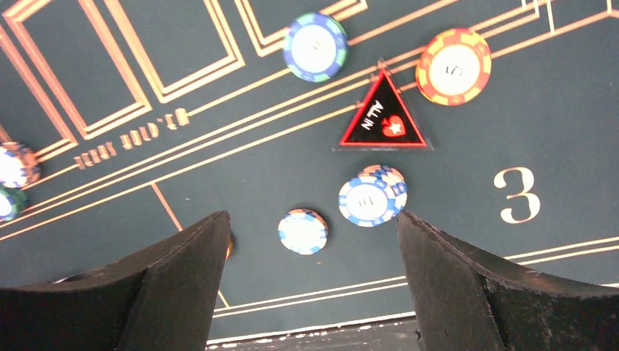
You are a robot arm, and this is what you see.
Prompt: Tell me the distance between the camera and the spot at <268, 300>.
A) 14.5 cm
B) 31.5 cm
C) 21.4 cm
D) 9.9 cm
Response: B

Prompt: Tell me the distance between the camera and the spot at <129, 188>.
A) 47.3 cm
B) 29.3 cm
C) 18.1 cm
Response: B

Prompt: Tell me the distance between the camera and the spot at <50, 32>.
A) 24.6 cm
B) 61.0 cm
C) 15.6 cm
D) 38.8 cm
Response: A

